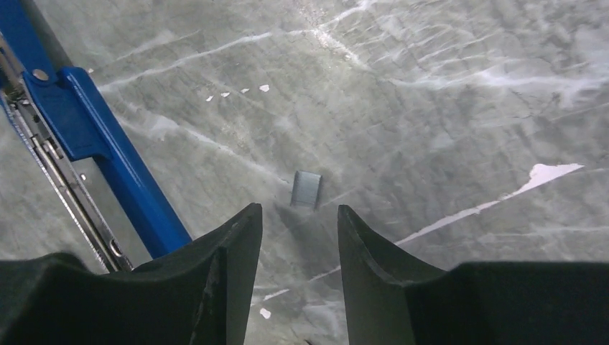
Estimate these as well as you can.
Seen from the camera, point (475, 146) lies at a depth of 14.3 centimetres.
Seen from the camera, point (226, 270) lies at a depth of 8.8 centimetres.
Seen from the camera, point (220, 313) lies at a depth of 8.2 centimetres.
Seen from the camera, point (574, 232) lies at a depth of 14.6 centimetres.
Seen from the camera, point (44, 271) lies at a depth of 3.3 centimetres.
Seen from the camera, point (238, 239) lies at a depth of 10.2 centimetres.
